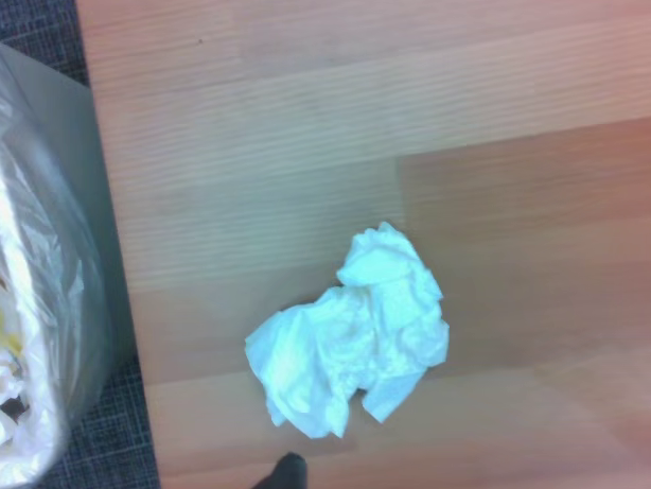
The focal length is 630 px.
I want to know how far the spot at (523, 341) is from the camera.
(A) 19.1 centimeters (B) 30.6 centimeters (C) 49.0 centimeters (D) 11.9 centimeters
B
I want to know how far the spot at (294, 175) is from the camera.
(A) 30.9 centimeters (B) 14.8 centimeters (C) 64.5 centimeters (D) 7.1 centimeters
A
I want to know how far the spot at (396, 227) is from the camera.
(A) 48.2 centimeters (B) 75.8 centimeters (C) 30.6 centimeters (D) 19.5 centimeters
C
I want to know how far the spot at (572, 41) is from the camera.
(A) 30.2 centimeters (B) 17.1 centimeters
A
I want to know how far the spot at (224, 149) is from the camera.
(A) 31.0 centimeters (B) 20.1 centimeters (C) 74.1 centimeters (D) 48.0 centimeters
A
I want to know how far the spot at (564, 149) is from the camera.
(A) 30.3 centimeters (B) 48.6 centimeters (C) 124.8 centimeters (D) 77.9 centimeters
A
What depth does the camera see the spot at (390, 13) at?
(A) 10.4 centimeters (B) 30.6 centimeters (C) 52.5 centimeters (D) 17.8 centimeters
B
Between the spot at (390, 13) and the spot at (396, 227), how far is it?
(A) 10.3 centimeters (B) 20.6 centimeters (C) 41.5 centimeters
A
